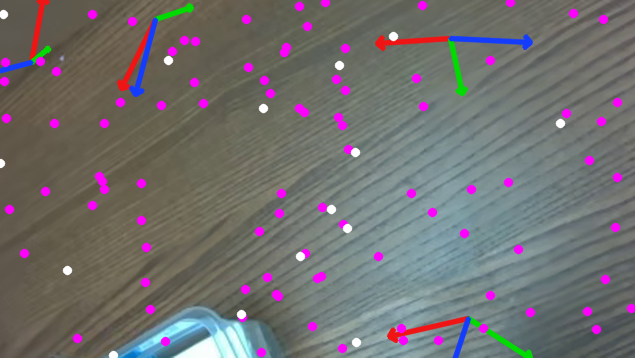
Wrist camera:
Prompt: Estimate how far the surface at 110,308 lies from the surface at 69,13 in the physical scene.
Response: Approximately 28.8 centimeters.

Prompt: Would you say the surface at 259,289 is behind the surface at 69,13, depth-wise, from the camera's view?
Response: No.

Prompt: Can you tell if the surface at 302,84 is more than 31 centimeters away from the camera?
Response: Yes.

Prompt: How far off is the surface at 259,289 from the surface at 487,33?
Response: Approximately 26.7 centimeters.

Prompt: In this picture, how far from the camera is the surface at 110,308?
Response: Approximately 44.7 centimeters.

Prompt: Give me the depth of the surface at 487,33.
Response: Approximately 39.0 centimeters.

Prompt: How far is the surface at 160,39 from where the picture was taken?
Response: Approximately 49.0 centimeters.

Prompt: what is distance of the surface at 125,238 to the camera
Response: Approximately 45.7 centimeters.

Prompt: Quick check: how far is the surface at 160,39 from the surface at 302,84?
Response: Approximately 15.9 centimeters.

